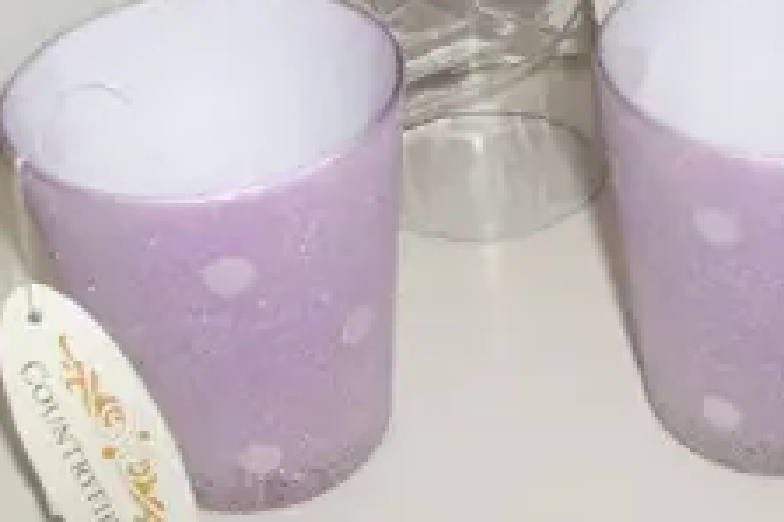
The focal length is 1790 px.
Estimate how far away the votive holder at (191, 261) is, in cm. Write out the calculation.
Edge pixels: (210, 0), (214, 511)
Actual size ≈ 9.9 cm
Size in the image = √((214 − 210)² + (511 − 0)²) = 511 px
Depth = focal length × actual size ÷ size in the image = 1790 × 9.9 ÷ 511 = 34.7 cm
